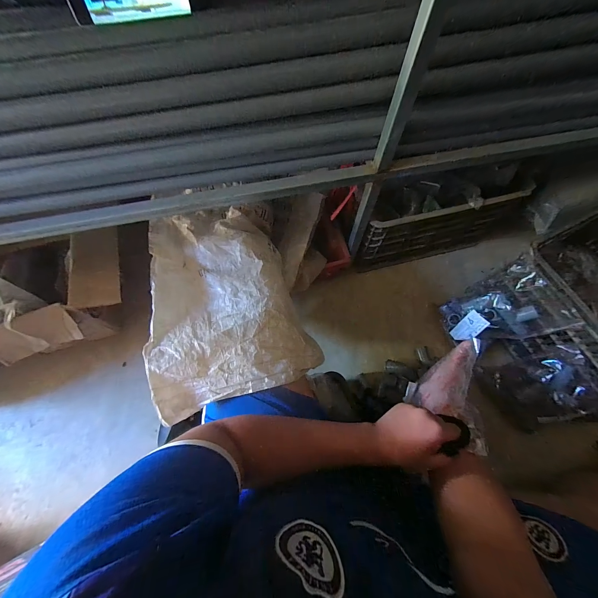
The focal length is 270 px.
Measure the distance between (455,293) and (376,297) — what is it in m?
0.26

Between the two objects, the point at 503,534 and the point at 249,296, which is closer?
the point at 503,534

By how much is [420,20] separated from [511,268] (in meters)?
0.55

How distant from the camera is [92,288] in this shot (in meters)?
0.69

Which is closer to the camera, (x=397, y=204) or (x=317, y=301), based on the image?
(x=397, y=204)

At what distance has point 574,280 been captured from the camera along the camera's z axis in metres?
0.72

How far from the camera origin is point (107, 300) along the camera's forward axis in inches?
27.15

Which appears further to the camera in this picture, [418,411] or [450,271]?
[450,271]

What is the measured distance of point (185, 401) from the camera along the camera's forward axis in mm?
471

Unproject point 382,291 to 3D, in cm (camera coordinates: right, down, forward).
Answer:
(28.9, -2.8, 93.1)

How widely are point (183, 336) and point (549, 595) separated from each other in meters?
0.56

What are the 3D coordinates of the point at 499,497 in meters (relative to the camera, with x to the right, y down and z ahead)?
(0.269, 0.267, 0.362)

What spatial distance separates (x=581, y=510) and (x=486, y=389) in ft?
0.97

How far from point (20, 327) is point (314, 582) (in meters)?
0.83

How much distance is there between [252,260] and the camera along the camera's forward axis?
0.61 meters

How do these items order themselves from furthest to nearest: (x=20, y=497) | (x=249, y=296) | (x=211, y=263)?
(x=20, y=497) > (x=211, y=263) > (x=249, y=296)

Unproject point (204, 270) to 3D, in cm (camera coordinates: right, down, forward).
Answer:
(-21.4, -6.5, 61.0)

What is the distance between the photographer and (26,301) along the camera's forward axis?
0.65 metres

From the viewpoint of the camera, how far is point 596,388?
618 mm

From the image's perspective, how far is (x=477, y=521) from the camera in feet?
1.14

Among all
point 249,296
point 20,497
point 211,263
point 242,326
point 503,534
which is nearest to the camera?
point 503,534

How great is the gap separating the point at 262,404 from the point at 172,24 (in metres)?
0.59

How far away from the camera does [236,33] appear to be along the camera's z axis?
0.40m
